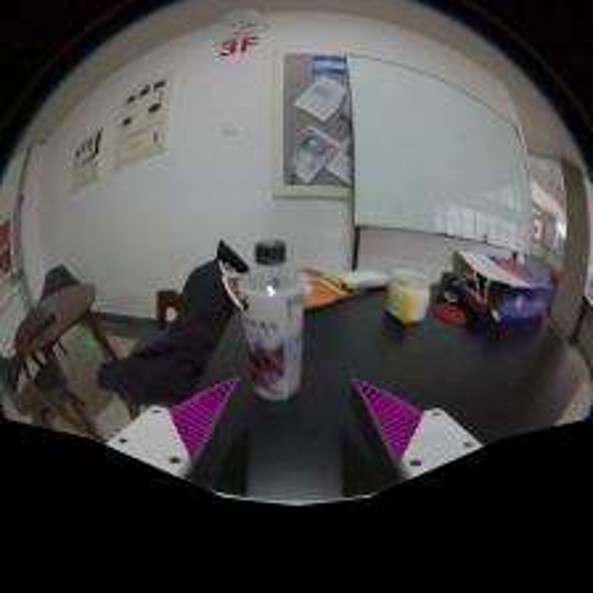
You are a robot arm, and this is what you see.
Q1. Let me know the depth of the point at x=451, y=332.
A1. 39.7 centimetres.

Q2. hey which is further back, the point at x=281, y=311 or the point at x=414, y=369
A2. The point at x=414, y=369.

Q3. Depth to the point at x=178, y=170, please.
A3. 115.2 centimetres.

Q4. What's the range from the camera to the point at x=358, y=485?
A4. 16.1 centimetres.

